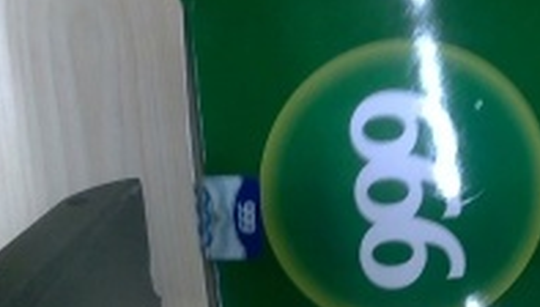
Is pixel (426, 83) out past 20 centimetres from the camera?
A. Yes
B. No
B. No
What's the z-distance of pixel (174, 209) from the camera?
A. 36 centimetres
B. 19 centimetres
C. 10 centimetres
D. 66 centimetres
B. 19 centimetres
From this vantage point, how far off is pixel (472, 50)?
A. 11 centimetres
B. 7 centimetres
A. 11 centimetres
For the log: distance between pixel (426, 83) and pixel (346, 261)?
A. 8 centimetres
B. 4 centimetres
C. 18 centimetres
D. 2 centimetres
B. 4 centimetres
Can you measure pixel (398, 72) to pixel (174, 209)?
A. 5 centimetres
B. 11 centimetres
B. 11 centimetres
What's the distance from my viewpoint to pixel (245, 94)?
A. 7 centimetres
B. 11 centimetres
B. 11 centimetres
